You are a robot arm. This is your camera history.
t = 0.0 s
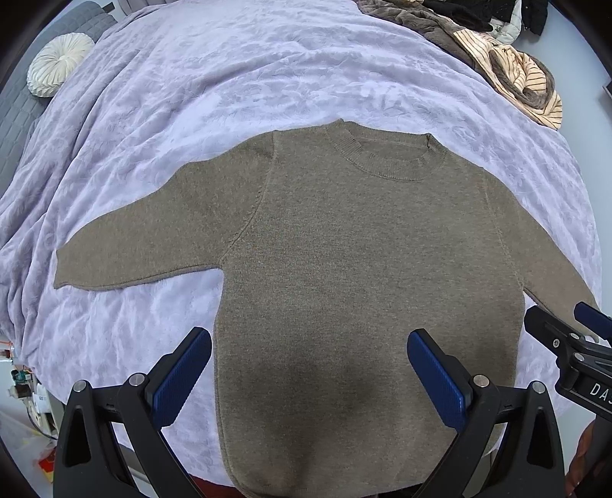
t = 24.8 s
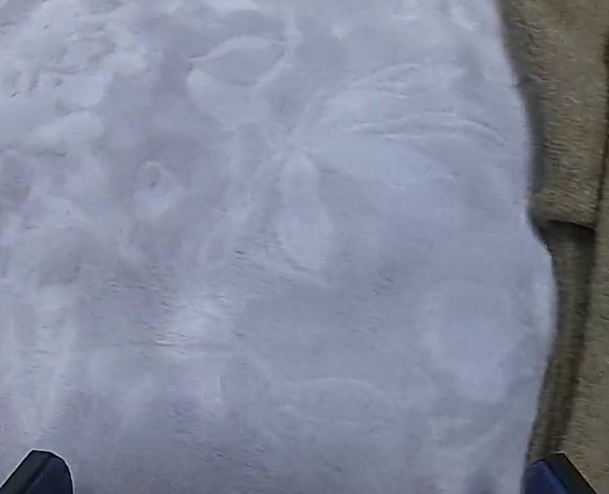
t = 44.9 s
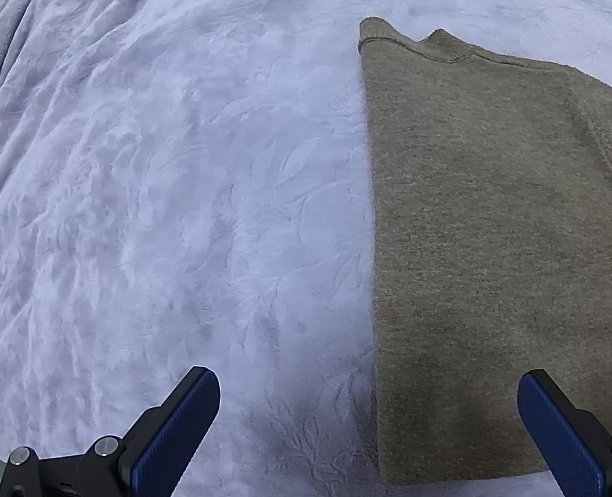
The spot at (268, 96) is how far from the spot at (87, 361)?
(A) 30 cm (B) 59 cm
A
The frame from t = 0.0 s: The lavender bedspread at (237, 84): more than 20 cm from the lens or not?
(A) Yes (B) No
A
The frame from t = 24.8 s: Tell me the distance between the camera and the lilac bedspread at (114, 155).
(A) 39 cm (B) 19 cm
B
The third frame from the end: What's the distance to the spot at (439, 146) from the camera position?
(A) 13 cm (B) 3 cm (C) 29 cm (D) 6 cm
C
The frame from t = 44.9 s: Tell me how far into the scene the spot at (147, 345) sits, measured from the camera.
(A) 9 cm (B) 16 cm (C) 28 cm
C
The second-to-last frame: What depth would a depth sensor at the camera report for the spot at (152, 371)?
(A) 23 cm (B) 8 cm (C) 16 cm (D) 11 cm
C
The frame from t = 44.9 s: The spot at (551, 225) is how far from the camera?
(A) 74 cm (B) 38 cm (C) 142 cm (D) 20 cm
D
